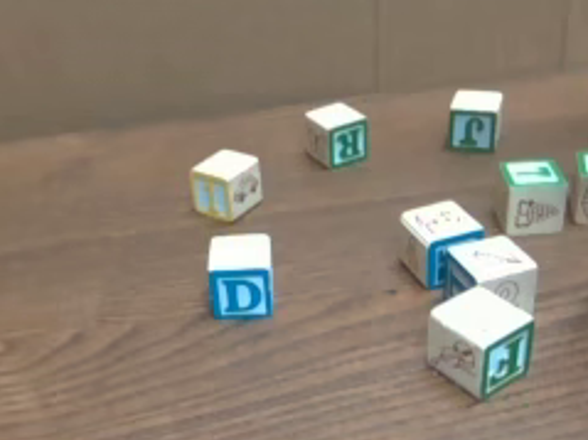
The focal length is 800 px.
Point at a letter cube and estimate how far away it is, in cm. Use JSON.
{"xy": [478, 328], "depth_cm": 32.8}
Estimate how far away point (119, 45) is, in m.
0.61
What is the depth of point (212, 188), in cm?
47.5
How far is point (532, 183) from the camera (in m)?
0.43
